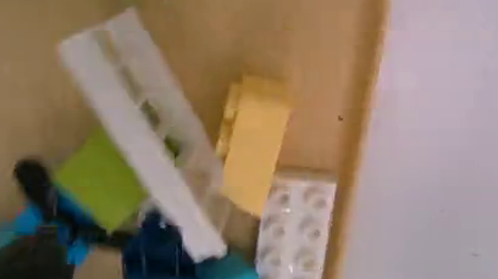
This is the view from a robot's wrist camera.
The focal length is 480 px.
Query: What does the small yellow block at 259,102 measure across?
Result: Around 24 millimeters across.
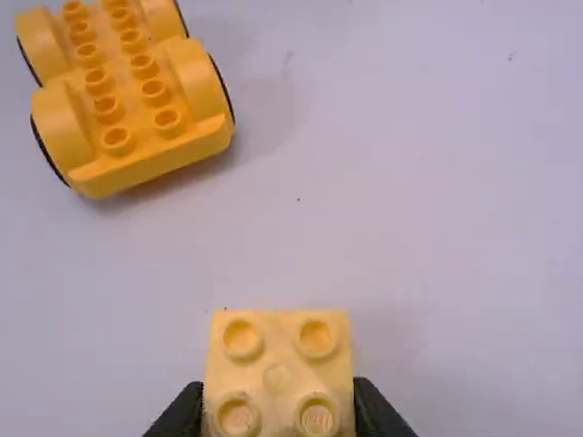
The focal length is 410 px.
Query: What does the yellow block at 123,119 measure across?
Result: Around 55 millimeters across.
